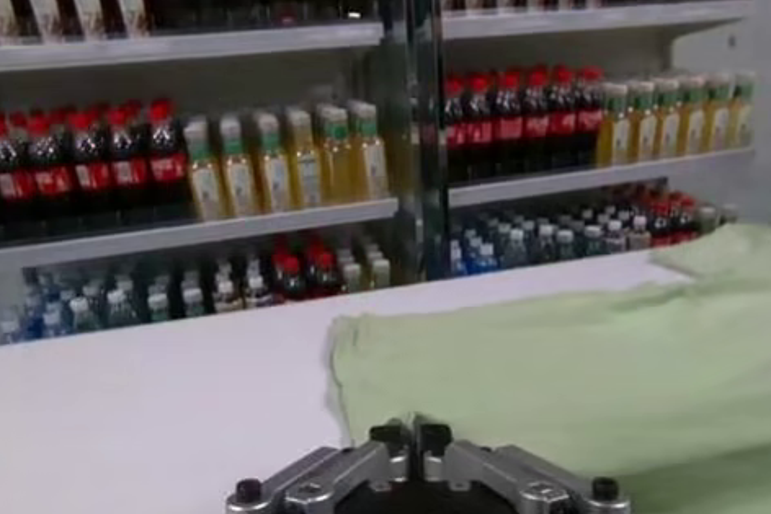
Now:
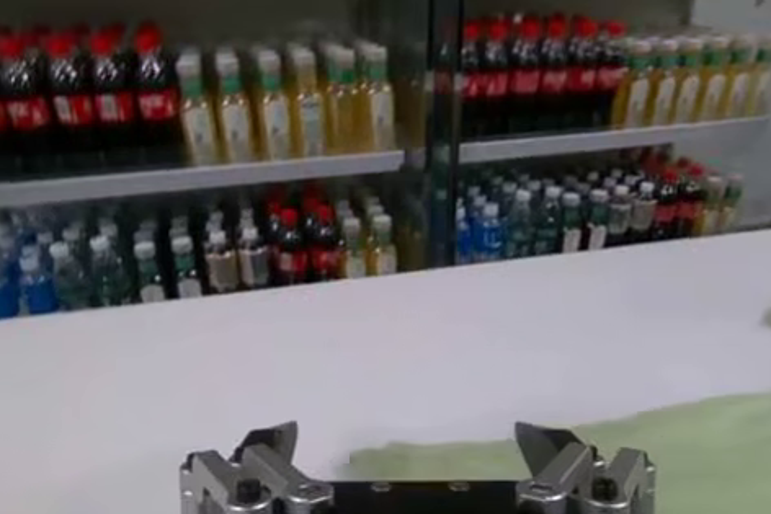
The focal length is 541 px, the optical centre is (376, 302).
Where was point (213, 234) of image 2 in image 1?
[221, 284]
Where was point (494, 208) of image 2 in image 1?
[489, 248]
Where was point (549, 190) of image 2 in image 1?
[543, 228]
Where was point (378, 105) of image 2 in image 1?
[370, 157]
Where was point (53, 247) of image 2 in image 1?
[73, 301]
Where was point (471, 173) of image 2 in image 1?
[467, 217]
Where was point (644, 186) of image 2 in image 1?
[637, 220]
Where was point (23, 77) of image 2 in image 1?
[49, 150]
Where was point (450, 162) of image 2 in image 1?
[440, 206]
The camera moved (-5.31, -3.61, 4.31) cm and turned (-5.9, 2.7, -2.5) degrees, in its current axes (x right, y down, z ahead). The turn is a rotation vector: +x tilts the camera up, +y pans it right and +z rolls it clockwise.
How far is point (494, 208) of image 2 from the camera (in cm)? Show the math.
In image 1: (489, 248)
Lens distortion: small
Corrected for the turn = (489, 248) rotated by (5.9, -2.7, 2.5) degrees = (468, 196)
Parallax in x = 468 - 494 = -26 px
Pixels from centre = 468 - 376 = 92 px
Depth = (focal length * move right - pixels from centre * move ahead) / parallax = (541 * (-5.31) - 92 * 4.31) / (-26) = (-2872.71 - 396.52) / (-26) = -3269.23 / (-26) = 125.7 cm
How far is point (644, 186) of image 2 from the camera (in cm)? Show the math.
In image 1: (637, 220)
Lens distortion: small
Corrected for the turn = (637, 220) rotated by (5.9, -2.7, 2.5) degrees = (616, 175)
Parallax in x = 616 - 644 = -28 px
Pixels from centre = 616 - 376 = 240 px
Depth = (focal length * move right - pixels from centre * move ahead) / parallax = (541 * (-5.31) - 240 * 4.31) / (-28) = (-2872.71 - 1034.4) / (-28) = -3907.11 / (-28) = 139.5 cm
